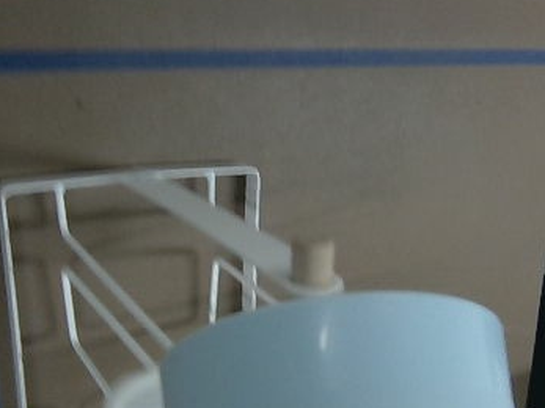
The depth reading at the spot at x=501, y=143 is 49 centimeters.
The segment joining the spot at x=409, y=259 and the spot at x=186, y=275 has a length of 16 centimeters.
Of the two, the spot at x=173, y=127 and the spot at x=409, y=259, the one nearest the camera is the spot at x=173, y=127.
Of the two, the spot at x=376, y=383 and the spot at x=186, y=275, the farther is the spot at x=186, y=275.
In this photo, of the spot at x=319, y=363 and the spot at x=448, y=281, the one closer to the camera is the spot at x=319, y=363.
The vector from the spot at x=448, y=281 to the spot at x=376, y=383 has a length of 40 centimeters.
